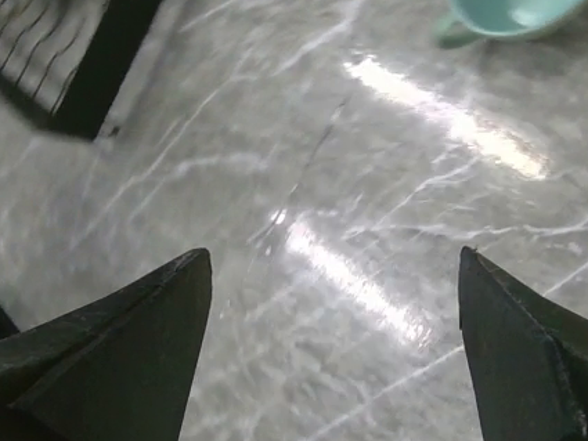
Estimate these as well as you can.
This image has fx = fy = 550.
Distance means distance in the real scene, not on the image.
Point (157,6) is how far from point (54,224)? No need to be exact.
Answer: Approx. 255 millimeters.
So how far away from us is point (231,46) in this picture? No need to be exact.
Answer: Approx. 479 millimeters.
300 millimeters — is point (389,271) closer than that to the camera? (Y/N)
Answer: N.
